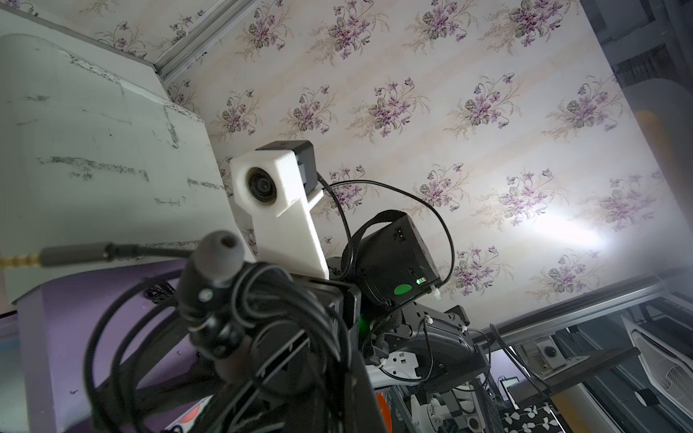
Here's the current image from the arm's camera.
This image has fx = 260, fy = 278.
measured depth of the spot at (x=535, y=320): 27.1 inches
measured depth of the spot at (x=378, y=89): 27.2 inches
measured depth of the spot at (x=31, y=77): 7.8 inches
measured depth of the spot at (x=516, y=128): 25.7 inches
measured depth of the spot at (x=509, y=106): 25.5 inches
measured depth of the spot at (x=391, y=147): 27.9 inches
